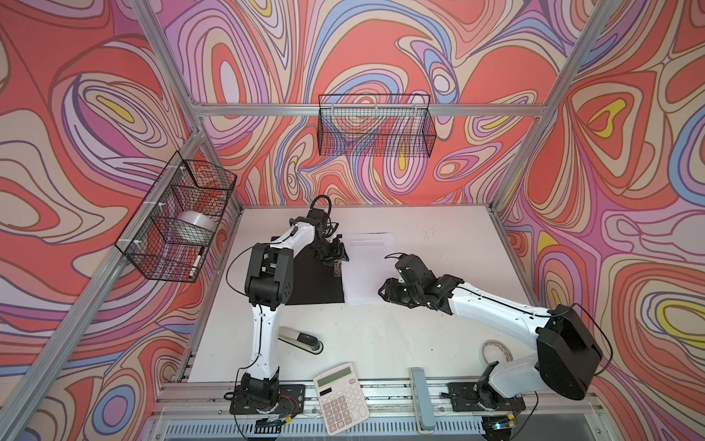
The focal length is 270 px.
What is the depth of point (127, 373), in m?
0.652
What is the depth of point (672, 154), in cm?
56.9
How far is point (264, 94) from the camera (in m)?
0.906
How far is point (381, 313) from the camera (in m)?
0.913
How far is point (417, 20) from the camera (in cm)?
77.4
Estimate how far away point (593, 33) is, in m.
0.749
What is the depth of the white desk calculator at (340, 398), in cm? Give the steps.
True span ≈ 11.7 cm
Opposite edges: (319, 405), (361, 391)
Span in pixels = √((361 − 319)² + (405 − 391)²) = 44 px
Distance = focal length × true span ÷ span in pixels = 270 × 11.7 ÷ 44 = 71.8 cm
